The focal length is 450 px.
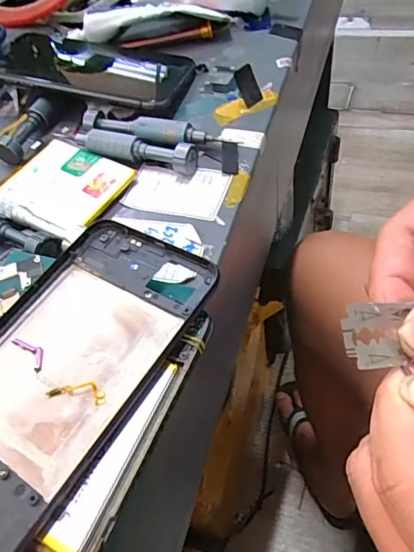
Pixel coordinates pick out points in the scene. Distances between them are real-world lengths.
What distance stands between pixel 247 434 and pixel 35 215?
0.727 m

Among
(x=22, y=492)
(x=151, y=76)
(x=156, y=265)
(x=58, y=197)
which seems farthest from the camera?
(x=151, y=76)

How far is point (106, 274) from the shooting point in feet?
0.671

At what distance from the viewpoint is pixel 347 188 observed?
1.259 metres

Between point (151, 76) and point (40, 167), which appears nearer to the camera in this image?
point (40, 167)

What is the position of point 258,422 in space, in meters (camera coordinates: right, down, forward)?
(0.102, 0.290, 0.884)

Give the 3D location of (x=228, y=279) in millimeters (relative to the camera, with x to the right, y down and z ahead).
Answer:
(28, 5, 593)

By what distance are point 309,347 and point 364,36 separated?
66.46 inches

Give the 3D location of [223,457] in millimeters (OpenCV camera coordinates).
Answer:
(22, 246, 603)

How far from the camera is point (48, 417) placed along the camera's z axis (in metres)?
0.166

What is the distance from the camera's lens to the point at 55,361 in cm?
18.0

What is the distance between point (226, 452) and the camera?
1.990 feet

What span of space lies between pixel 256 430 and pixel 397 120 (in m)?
1.062

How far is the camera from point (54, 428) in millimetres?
162

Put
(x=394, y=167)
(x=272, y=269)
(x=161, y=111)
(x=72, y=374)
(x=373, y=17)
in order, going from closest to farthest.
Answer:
(x=72, y=374) < (x=161, y=111) < (x=272, y=269) < (x=394, y=167) < (x=373, y=17)

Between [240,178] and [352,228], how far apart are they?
0.993 meters

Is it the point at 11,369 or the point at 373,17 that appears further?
the point at 373,17

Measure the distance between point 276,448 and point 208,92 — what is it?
2.368 ft

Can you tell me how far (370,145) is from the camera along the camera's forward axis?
1.370 m

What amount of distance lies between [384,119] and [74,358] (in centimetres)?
148.9

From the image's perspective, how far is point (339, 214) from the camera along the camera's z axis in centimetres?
120.9

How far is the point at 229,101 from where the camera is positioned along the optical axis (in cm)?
31.7

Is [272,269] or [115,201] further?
[272,269]
